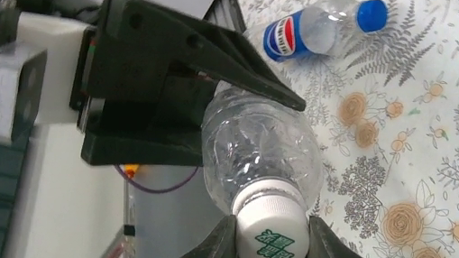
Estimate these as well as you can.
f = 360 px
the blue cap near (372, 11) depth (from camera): 35.1 cm
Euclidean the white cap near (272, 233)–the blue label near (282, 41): 36.1 cm
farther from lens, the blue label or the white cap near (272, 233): the blue label
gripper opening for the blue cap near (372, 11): 3.1 cm
